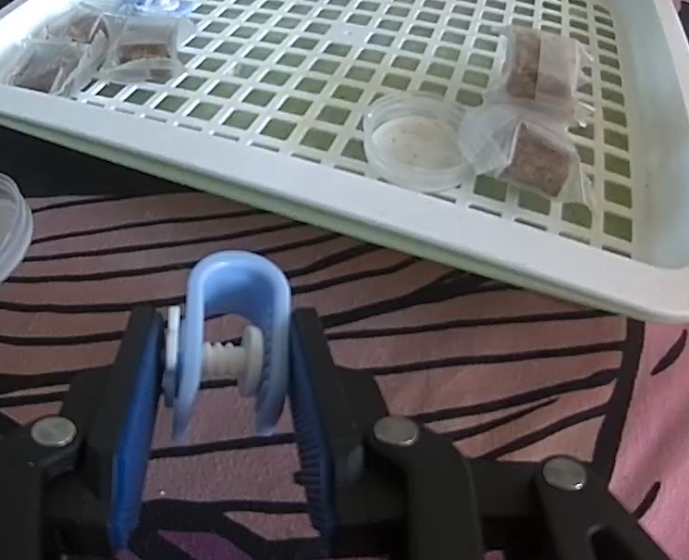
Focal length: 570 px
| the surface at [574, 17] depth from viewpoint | 26.7 cm |
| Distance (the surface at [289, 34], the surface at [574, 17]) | 15.7 cm |
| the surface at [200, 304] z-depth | 11.3 cm |
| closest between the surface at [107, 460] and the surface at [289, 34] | The surface at [107, 460] |
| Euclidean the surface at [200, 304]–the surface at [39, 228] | 10.8 cm |
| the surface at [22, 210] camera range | 14.7 cm |
